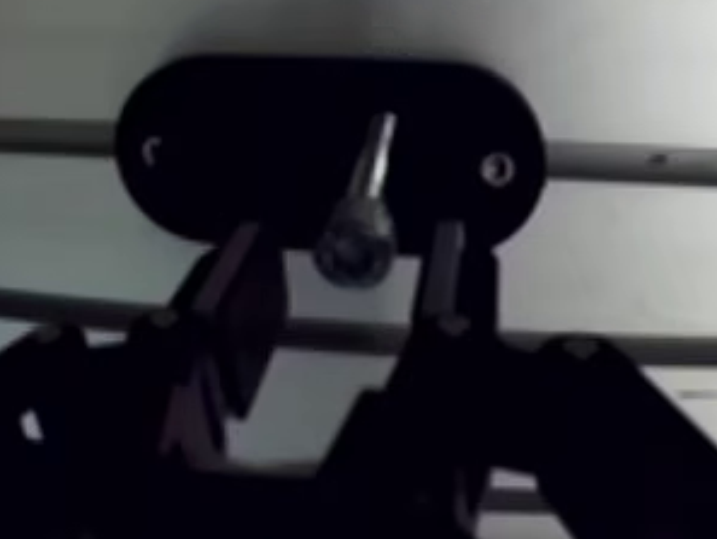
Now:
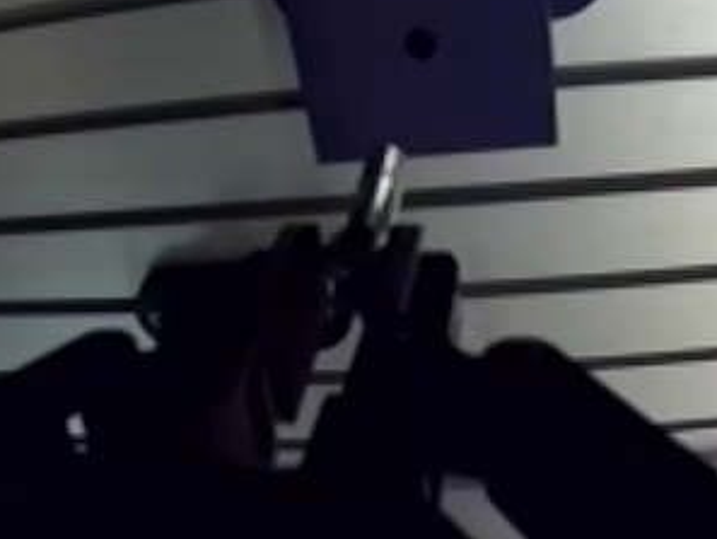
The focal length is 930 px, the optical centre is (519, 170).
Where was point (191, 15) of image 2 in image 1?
out of view
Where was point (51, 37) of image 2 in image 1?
out of view
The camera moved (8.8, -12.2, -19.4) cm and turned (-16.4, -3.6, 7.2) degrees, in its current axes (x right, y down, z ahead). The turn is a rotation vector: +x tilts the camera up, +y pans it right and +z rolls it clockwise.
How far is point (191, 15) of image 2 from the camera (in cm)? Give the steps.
Match in image 1: out of view, so can't triangulate
Depth ≈ 33.0 cm
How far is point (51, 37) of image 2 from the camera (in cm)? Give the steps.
Match in image 1: out of view, so can't triangulate
Depth ≈ 33.4 cm
